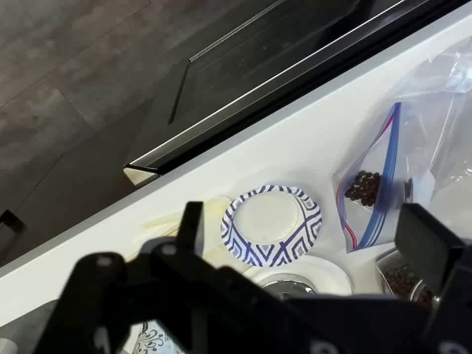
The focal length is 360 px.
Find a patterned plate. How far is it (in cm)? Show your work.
Location: (262, 254)
Edge pixels: (221, 223), (320, 227)
Apparent span = √((320 − 221)² + (227 − 223)²) = 99 px
Actual span ≈ 14.7 cm
Depth = focal length × actual span ÷ apparent span = 360 × 14.7 ÷ 99 = 53.5 cm
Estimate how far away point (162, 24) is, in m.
1.22
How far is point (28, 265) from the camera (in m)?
0.60
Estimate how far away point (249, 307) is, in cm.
8.3
